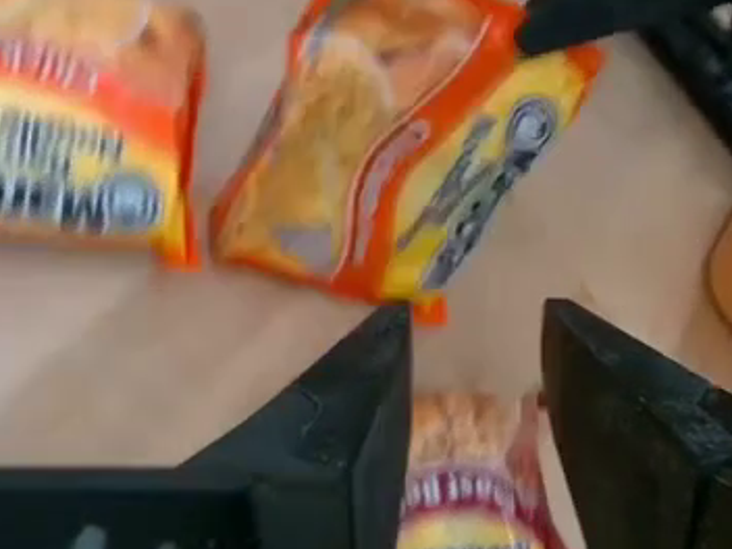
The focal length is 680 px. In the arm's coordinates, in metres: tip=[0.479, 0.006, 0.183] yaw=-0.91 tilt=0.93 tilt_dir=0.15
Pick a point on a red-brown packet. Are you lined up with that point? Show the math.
Red-brown packet: pixel (464, 506)
Spot straight below the gripper: (184, 444)
Offset right in the picture ≈ 0.094 m
Offset up in the picture ≈ -0.021 m
Picture right, in the arm's axes = (cos(yaw), sin(yaw)) = (cos(-0.91), sin(-0.91)) = (0.614, -0.790)
Picture up, in the arm's axes = (-sin(yaw), cos(yaw)) = (0.790, 0.614)
Move = offset right · picture right + offset up · picture up = 0.094 · (0.614, -0.790) + (-0.021) · (0.790, 0.614) = (0.041, -0.087) m
New position = tip + move = (0.479, 0.006) + (0.041, -0.087) = (0.520, -0.081) m
Distance to move = √(0.041² + (-0.087)²) = 0.096 m
Lined up (within 0.02 m)? 0.096 ≥ 0.02, so no
